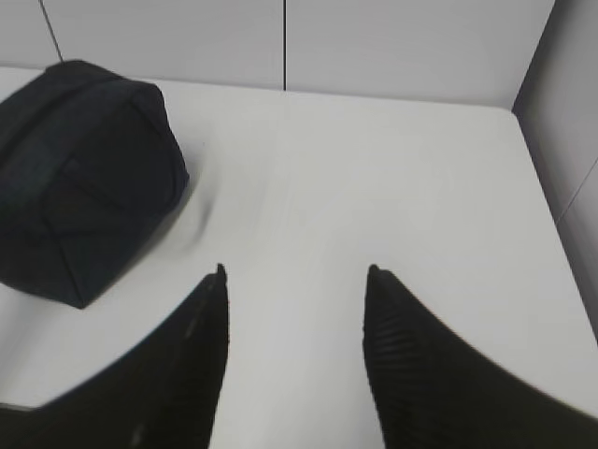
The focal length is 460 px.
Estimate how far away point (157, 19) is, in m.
0.757
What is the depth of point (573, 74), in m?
0.657
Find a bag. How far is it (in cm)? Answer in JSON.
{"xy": [94, 175], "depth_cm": 44.0}
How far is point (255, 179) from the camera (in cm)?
65.5
